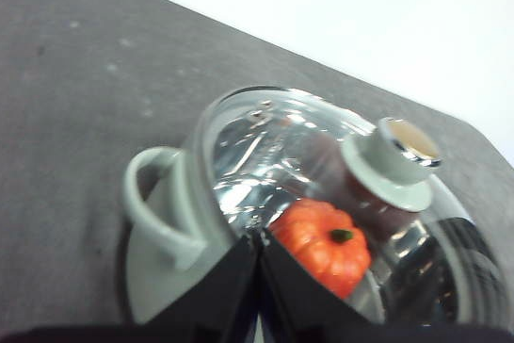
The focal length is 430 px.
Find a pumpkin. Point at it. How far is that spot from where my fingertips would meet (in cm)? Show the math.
Where the fingertips would meet: at (257, 242), depth ≈ 13.3 cm
Pumpkin: at (325, 244), depth ≈ 30.6 cm
Ahead = object depth - fingertip depth = 30.6 - 13.3 = 17.3 cm
Right of the fingertips ≈ 4.9 cm
Down from the fingertips ≈ 3.6 cm
Straight-line distance = sqrt(ahead^2 + right^2 + down^2) = sqrt(17.3^2 + 4.9^2 + 3.6^2) = 18.3 cm
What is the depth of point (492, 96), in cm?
113.7
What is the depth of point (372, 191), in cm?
25.9
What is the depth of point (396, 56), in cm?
97.7
